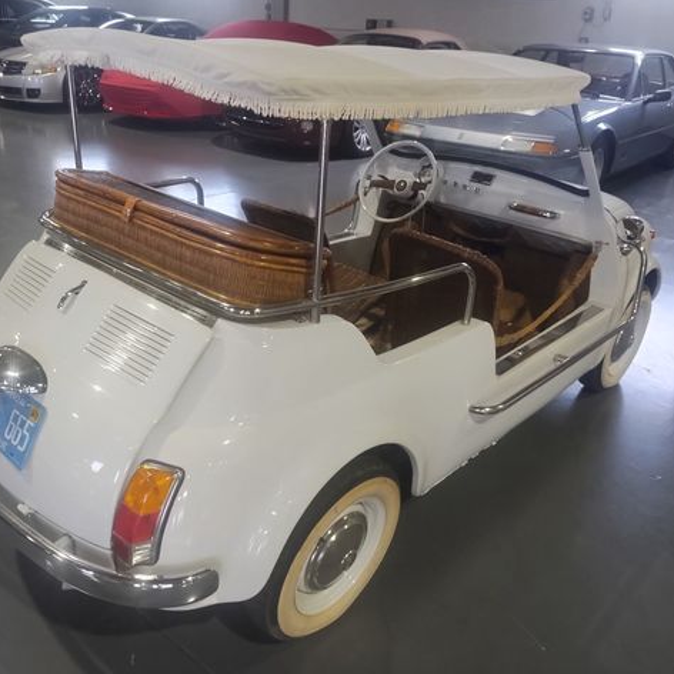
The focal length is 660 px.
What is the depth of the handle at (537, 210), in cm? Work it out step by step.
Opposite edges: (508, 205), (559, 217)
Actual size ≈ 19.8 cm
Size in pixels = sqrt((559 - 508)^2 + (217 - 205)^2) = 52 px
Distance = focal length * actual size / size in pixels = 660 * 19.8 / 52 = 251.3 cm
